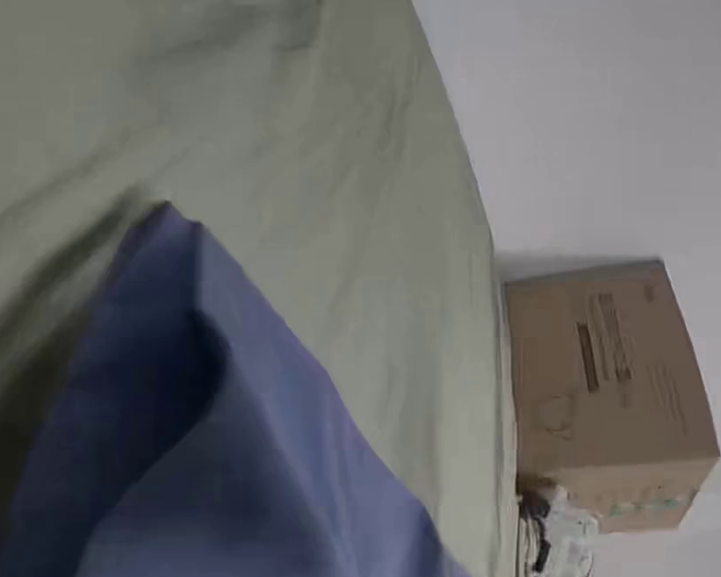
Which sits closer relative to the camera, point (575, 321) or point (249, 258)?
point (249, 258)

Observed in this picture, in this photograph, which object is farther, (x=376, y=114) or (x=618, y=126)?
(x=618, y=126)

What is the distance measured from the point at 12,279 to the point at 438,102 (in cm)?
80.0

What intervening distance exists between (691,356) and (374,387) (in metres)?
1.174

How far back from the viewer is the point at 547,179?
1177 millimetres

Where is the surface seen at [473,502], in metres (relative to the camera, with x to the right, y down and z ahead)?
(0.119, 0.210, 0.464)

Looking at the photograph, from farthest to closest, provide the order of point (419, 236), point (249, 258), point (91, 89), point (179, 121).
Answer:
point (419, 236) > point (249, 258) > point (179, 121) > point (91, 89)

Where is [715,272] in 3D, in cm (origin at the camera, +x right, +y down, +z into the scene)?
(105.7, -10.2, 127.7)

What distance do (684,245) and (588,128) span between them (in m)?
0.481

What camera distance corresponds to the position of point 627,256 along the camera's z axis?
4.291 ft

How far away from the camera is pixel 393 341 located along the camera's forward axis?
0.960 ft

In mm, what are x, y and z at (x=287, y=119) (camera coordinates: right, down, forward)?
(-30, -74, 211)

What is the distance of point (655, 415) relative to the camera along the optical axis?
39.92 inches

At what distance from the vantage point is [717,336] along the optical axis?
145.0cm

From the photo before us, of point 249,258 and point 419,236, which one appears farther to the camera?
point 419,236

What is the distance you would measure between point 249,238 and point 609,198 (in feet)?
4.083

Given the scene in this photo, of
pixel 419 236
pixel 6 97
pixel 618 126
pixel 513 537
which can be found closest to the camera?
pixel 6 97

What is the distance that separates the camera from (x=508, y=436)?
2.848 ft

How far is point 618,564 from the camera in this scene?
271.4 cm

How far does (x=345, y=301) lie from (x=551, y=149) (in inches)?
41.42

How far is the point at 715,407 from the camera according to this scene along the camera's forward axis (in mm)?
1717

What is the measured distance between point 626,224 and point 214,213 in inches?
52.47

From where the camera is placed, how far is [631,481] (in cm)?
100.9
